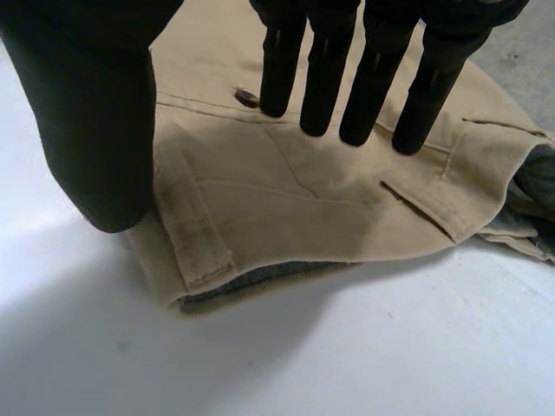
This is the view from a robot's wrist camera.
Roughly how far is the spot at (x=194, y=372) from the spot at (x=375, y=263) in the actual scene (inches)? No need to be exact. Format: JSON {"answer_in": 4}
Looking at this photo, what's the depth of the spot at (x=330, y=289) (inches)? No need to be exact. Format: JSON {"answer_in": 5}
For this image, determine the depth of the spot at (x=194, y=372). Measure in inches. No need to be exact. Format: JSON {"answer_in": 4}
Could you estimate how far the spot at (x=246, y=348) is from the camera (inches)? No need to be exact. Format: JSON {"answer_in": 4}
